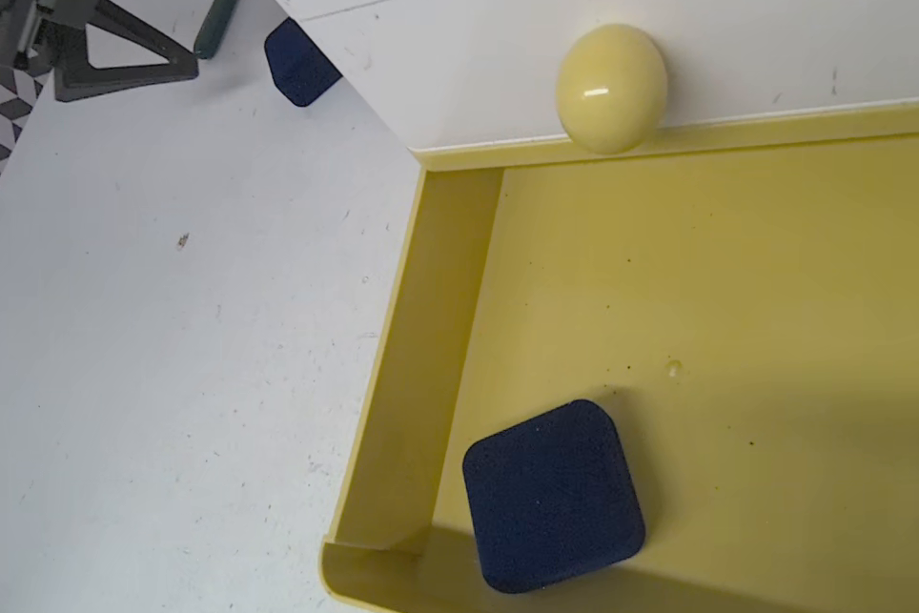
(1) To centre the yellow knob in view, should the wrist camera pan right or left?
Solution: Right
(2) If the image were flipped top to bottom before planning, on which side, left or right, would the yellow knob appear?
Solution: Right
